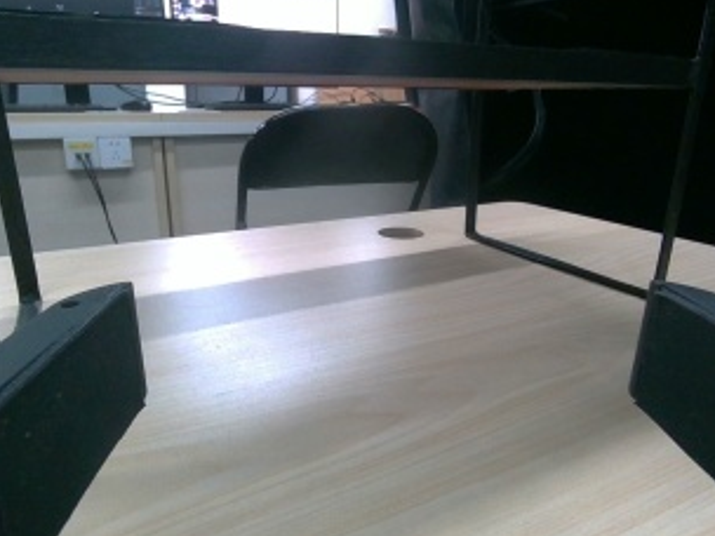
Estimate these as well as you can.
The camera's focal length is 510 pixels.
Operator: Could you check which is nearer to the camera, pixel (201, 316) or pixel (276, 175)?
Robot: Pixel (201, 316)
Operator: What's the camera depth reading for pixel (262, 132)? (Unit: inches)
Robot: 39.3 inches
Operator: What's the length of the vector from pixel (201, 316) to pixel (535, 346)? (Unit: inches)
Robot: 9.9 inches
